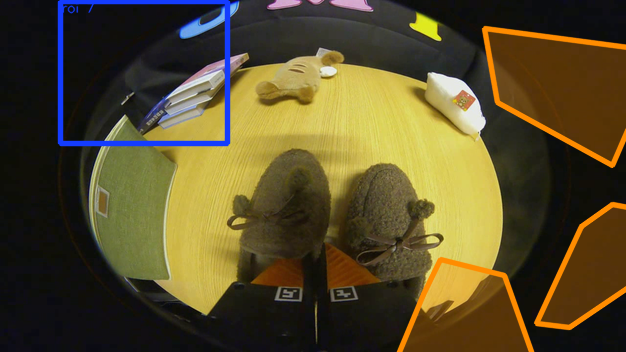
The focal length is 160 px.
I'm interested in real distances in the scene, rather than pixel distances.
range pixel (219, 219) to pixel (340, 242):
168 mm
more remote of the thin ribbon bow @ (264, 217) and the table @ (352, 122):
The table
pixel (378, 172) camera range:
156 mm
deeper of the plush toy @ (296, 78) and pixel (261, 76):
Pixel (261, 76)
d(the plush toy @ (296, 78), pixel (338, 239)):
321 mm
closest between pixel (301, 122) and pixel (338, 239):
Pixel (338, 239)
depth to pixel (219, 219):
191 mm
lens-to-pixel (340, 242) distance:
178 mm
